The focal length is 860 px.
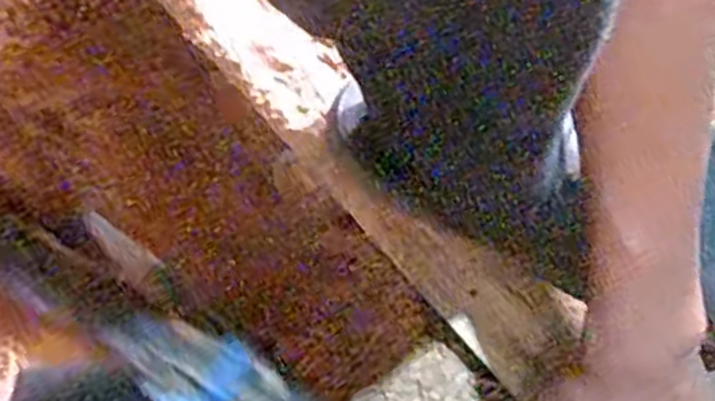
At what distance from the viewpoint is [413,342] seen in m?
0.495

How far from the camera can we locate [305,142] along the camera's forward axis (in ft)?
1.647

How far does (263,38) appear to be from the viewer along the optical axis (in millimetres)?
516

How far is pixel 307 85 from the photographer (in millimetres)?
515

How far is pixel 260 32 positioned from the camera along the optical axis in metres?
0.518

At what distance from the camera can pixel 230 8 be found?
520 millimetres

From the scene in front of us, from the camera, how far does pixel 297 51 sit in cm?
51.6
